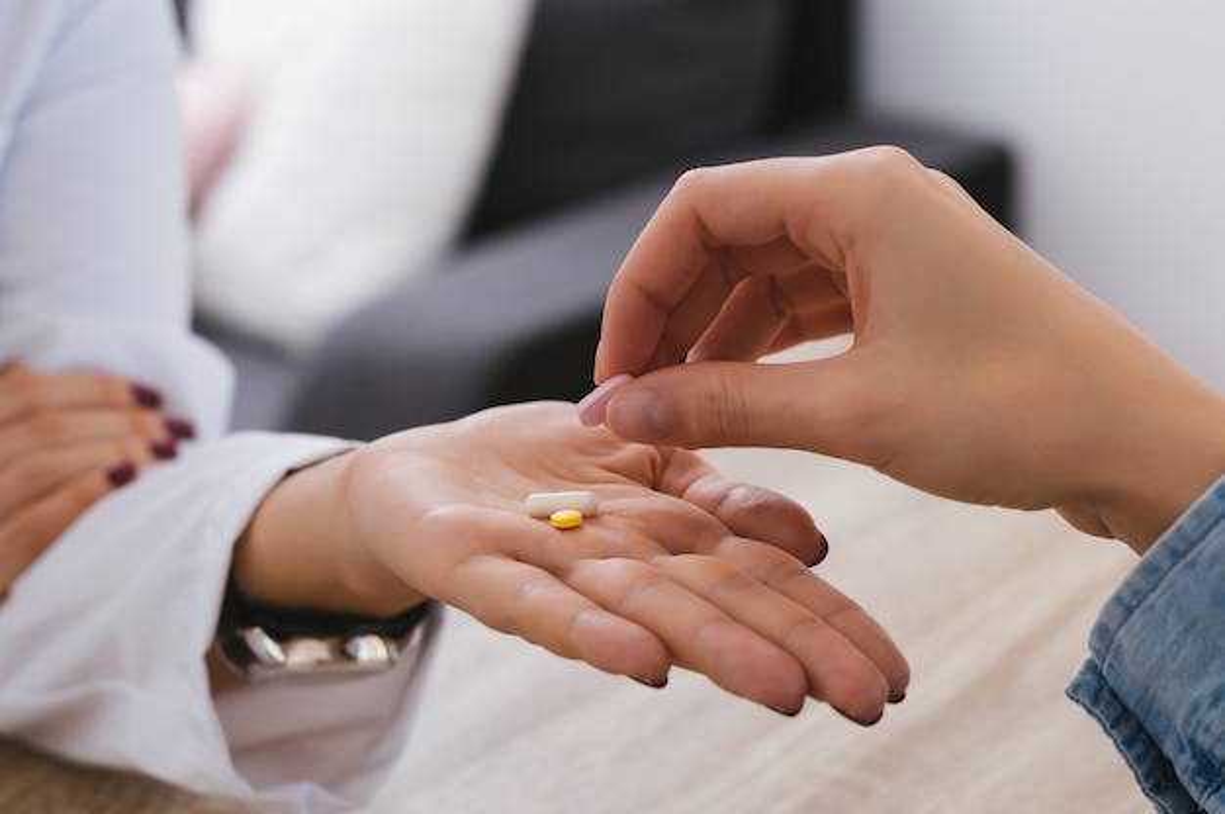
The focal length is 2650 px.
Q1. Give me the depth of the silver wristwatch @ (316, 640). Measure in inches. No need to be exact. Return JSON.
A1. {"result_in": 28}

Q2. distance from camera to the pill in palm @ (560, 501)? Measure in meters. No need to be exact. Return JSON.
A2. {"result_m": 0.64}

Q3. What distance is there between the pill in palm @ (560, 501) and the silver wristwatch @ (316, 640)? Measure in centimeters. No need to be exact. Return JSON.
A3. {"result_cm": 10}

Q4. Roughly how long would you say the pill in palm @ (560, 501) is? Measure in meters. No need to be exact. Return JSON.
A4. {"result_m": 0.02}

